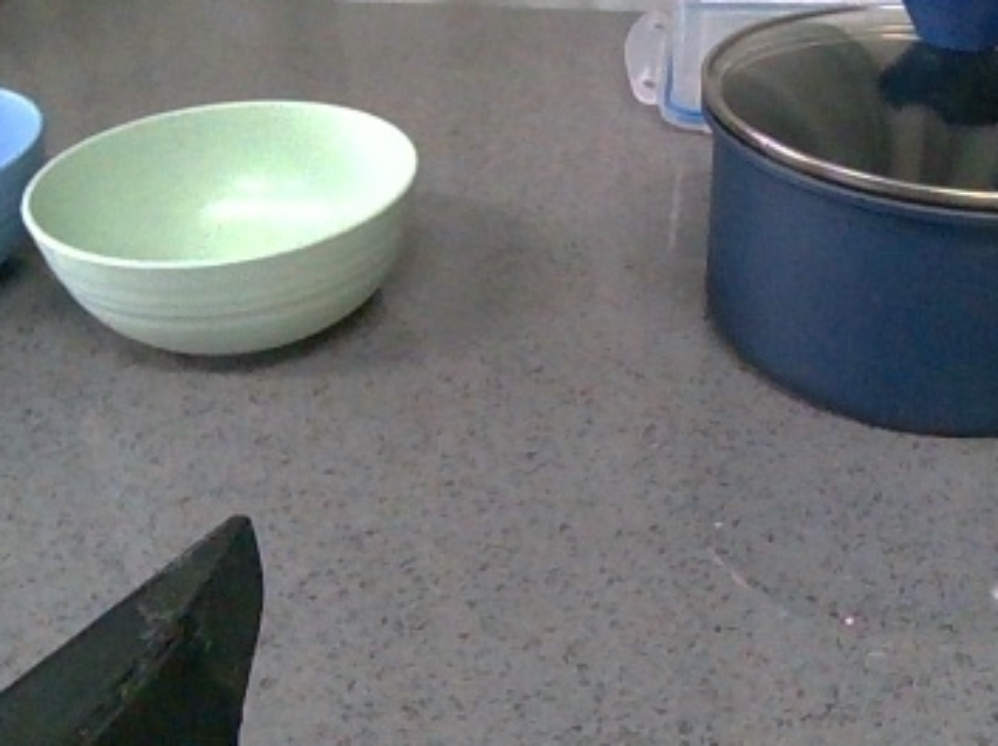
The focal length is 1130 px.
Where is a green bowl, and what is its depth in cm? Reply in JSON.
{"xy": [219, 227], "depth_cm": 45.8}
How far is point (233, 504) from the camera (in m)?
0.337
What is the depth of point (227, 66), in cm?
66.4
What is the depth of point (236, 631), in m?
0.094
